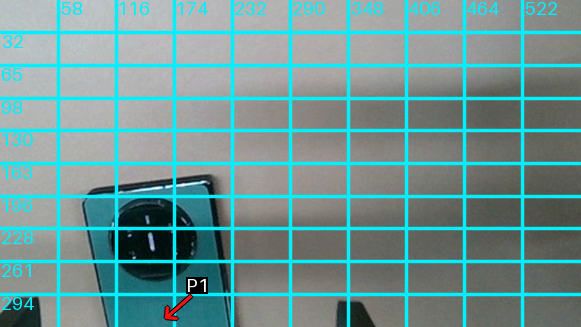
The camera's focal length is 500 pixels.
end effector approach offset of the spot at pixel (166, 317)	11 centimetres
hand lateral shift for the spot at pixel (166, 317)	Left by 2 centimetres
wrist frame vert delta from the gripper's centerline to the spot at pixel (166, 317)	Down by 6 centimetres
